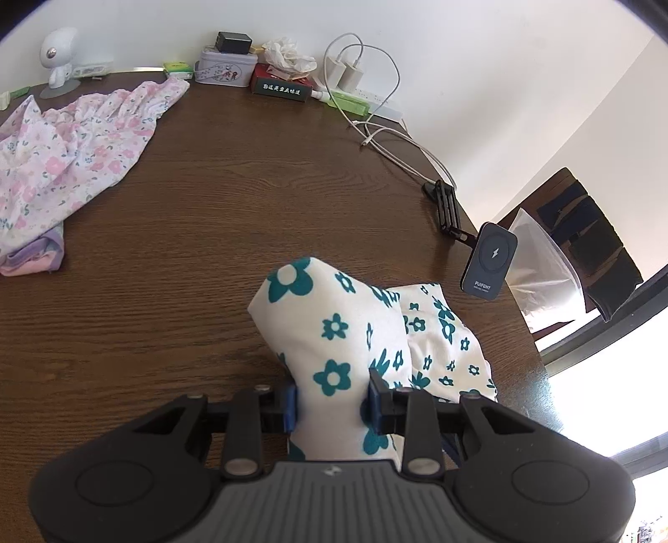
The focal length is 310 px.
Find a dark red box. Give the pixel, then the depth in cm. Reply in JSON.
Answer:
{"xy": [282, 86], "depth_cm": 45.8}

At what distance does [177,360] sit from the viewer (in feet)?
0.668

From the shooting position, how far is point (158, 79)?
0.385 metres

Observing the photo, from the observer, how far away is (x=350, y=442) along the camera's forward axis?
0.123 m

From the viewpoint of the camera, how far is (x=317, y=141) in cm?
43.2

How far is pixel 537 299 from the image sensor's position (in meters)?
0.630

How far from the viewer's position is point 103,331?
18.7 centimetres

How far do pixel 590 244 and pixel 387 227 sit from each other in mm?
662

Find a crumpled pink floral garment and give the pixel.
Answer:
(71, 146)

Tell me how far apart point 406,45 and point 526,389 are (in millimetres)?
702

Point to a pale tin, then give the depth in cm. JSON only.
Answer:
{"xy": [228, 69], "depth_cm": 41.3}

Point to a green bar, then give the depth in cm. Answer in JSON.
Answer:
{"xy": [349, 103], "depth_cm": 53.2}

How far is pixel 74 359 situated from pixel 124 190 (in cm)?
18.1

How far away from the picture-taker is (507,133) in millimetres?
769

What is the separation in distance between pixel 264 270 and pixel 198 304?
2.71 inches

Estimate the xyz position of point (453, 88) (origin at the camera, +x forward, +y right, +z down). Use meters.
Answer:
(0.614, 0.307, -0.547)

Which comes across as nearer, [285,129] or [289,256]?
[289,256]

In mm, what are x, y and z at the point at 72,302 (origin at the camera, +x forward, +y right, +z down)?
(183, -208, 0)

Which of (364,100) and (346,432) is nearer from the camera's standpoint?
(346,432)

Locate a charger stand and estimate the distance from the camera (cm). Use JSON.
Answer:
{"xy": [489, 261], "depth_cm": 33.5}

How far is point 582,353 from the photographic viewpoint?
3.031 ft

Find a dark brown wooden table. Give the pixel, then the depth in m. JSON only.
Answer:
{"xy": [234, 176], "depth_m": 0.322}
